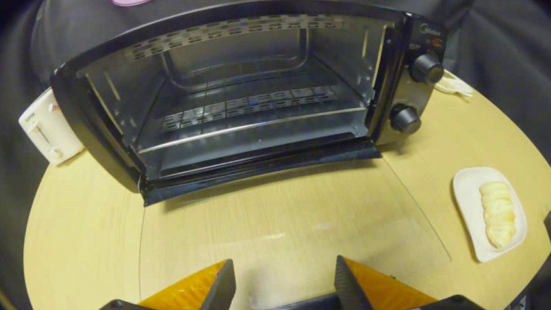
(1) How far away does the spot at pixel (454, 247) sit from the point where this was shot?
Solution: ~6.3 inches
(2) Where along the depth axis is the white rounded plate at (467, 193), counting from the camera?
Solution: ~7.9 inches
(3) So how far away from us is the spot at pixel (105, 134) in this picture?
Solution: ~6.0 inches
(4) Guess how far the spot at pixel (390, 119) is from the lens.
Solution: ~8.4 inches
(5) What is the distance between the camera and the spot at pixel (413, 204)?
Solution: ~8.2 inches
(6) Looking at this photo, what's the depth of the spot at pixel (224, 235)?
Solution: ~8.1 inches
